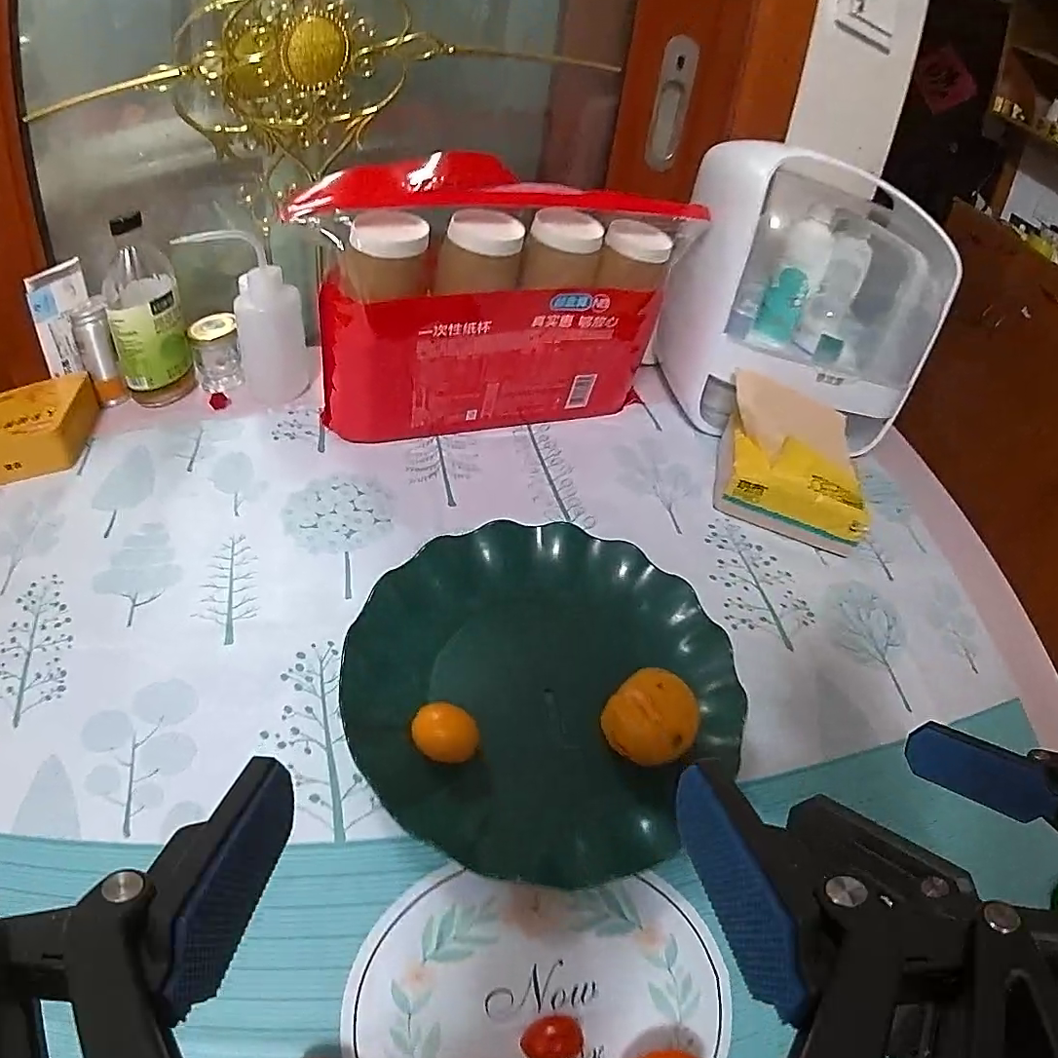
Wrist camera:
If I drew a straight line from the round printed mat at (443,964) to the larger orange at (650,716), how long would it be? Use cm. Roughly 16.6 cm.
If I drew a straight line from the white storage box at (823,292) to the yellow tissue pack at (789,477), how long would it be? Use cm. Roughly 22.2 cm.
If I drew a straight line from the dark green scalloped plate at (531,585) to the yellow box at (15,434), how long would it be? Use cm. Roughly 47.5 cm.
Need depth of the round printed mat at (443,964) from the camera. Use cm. Roughly 26.1 cm.
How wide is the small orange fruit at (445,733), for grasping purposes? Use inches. Roughly 1.4 in.
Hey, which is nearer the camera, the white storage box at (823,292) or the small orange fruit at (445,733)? The small orange fruit.
